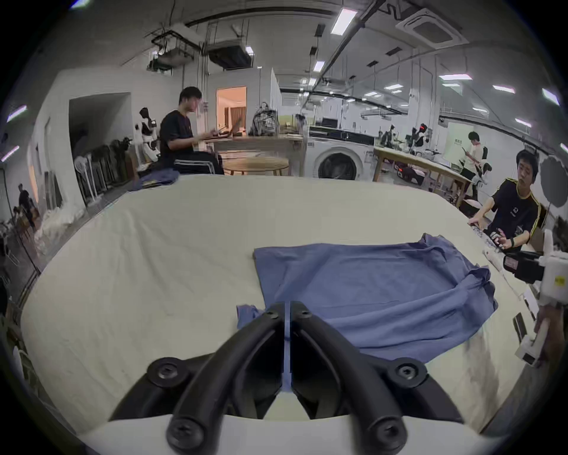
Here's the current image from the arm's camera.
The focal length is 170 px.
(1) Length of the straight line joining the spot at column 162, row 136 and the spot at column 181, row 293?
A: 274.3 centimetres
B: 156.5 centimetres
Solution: B
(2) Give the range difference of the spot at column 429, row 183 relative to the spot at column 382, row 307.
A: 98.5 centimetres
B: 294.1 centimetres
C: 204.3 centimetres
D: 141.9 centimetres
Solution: B
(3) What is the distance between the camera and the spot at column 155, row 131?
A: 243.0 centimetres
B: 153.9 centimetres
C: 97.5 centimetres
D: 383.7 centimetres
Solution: A
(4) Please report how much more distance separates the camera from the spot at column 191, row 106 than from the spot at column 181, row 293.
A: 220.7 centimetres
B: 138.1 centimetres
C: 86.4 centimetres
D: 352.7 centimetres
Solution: C
